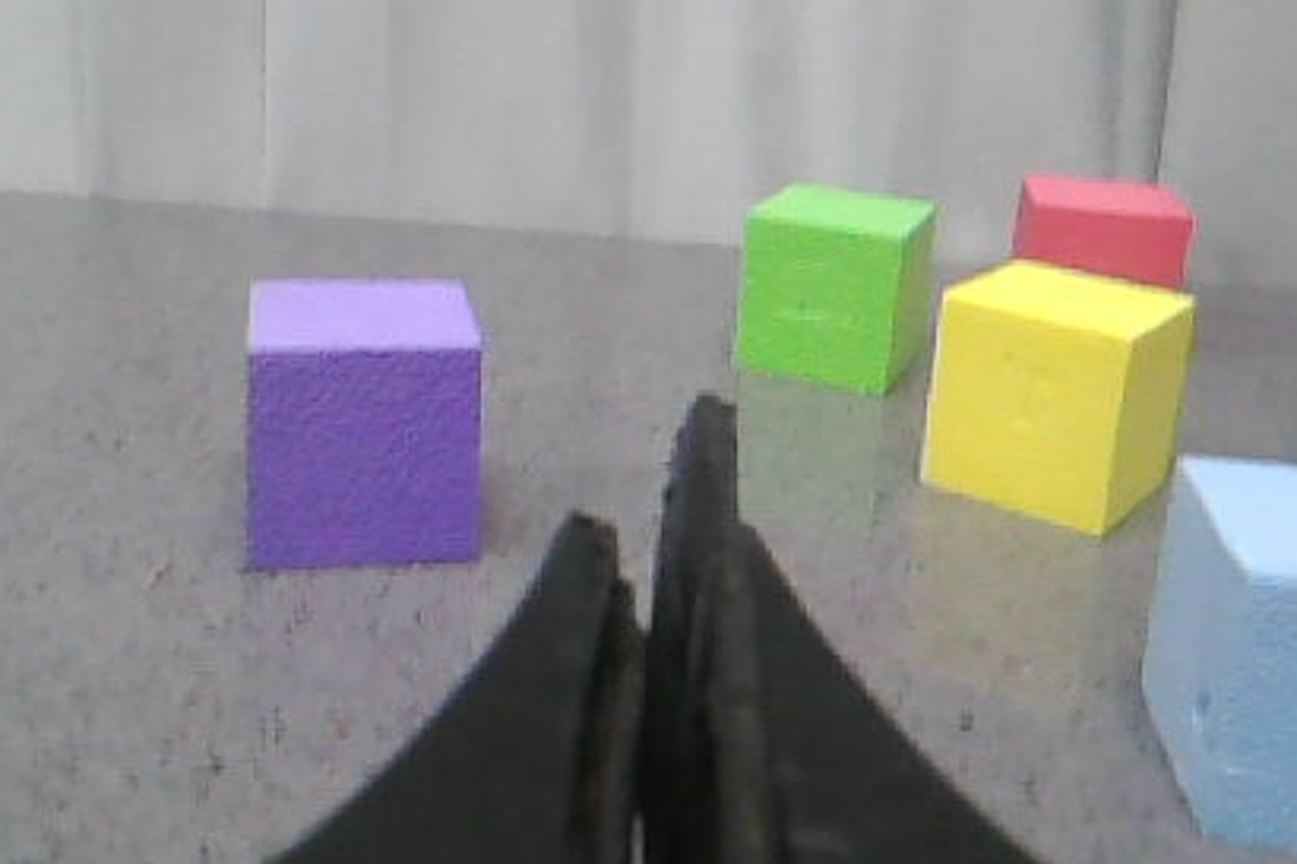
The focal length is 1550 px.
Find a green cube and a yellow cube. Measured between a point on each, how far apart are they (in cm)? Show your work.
Green cube: pixel (836, 264), depth ~ 56.8 cm
Yellow cube: pixel (1061, 365), depth ~ 45.9 cm
Difference in the image plane ~ 6.3 cm
Depth difference = 56.8 - 45.9 = 10.9 cm
Straight-line distance = sqrt(difference in the image plane**2 + depth difference**2) = sqrt(6.3**2 + 10.9**2) = 12.6 cm
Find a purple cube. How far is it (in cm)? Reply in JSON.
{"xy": [365, 368], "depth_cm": 39.7}
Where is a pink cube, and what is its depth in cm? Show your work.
Pixel: (1102, 226)
Edges: (1021, 211), (1189, 241)
Apparent size = sqrt((1189 - 1021)**2 + (241 - 211)**2) = 171 px
True size ~ 6.6 cm
Depth = focal length * true size / apparent size = 1550 * 6.6 / 171 = 59.8 cm
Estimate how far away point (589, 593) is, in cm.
10.4
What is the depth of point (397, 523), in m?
0.410
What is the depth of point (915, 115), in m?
0.760
